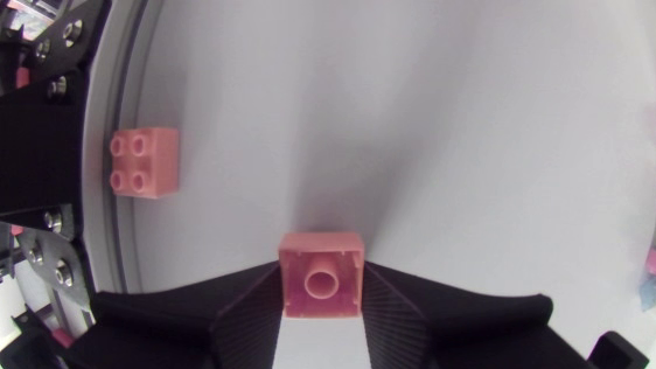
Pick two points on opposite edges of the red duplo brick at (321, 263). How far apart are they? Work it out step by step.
Physical size: about 3.6 cm
Opposite edges: (321, 232), (321, 318)
Size in pixels = 318 - 232 = 86 px
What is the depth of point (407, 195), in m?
0.11
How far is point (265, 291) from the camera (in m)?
0.08
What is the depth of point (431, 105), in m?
0.11
